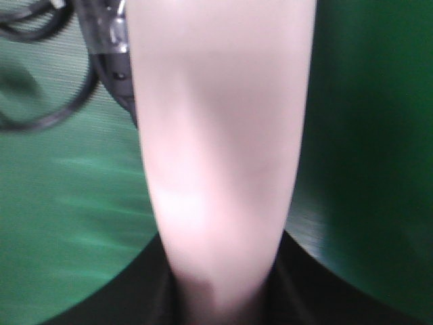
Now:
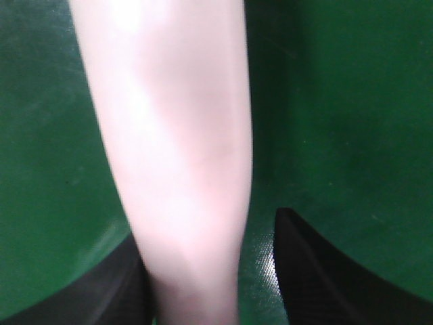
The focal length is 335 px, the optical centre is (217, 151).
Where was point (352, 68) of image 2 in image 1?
out of view
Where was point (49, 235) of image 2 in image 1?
[366, 286]
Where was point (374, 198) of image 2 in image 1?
out of view
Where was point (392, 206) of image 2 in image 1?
out of view
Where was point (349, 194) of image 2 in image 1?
out of view
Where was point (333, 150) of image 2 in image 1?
out of view
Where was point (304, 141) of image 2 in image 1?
out of view
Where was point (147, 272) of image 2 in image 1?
on the gripper
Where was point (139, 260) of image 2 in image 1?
on the gripper
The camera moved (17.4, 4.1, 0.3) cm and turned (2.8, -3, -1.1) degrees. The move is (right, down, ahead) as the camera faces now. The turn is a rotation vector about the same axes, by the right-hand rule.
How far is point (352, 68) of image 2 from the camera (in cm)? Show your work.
In image 1: out of view, so can't triangulate
Estimated depth ≈ 13.5 cm
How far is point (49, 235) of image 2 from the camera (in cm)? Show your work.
In image 1: (366, 286)
Lens distortion: small
Corrected for the turn = (366, 286) rotated by (-2.8, 3, 1.1) degrees = (388, 312)
Disparity in x = 388 - 49 = 339 px
Pixels from centre = 388 - 217 = 171 px
Depth = (focal length × move right - pixels from centre × move ahead) / disparity = (335 × 17.4 - 171 × 0.3) / 339 = (5829 - 51.3) / 339 = 5777.7 / 339 = 17.0 cm
